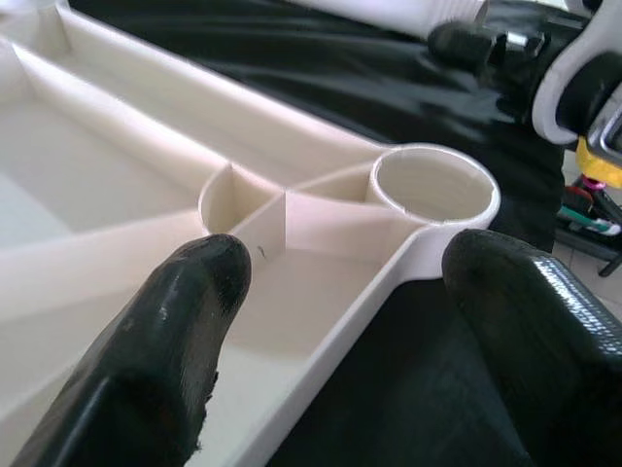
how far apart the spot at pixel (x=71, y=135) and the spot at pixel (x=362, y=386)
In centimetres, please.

about 20.9 cm

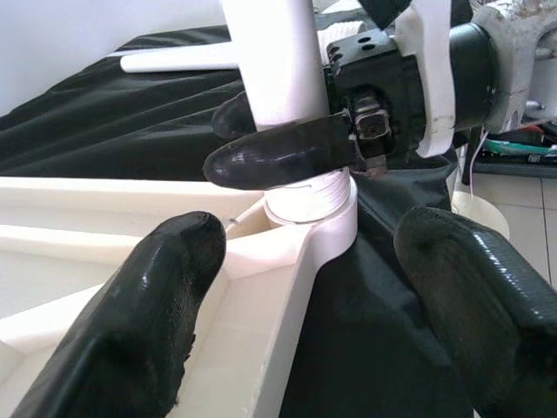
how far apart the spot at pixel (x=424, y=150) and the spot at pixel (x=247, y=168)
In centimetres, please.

about 7.8 cm

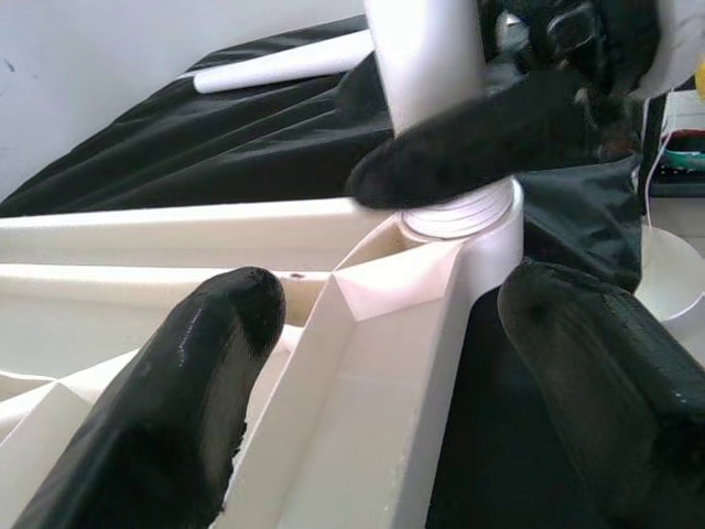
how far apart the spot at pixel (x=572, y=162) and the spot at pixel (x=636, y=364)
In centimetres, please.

about 8.8 cm

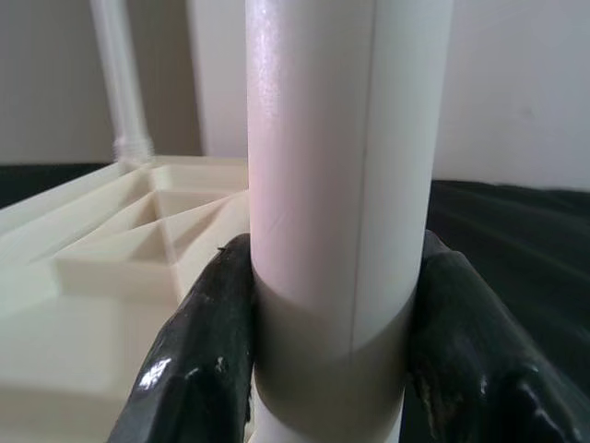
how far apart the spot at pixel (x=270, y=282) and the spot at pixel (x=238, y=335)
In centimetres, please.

about 1.1 cm

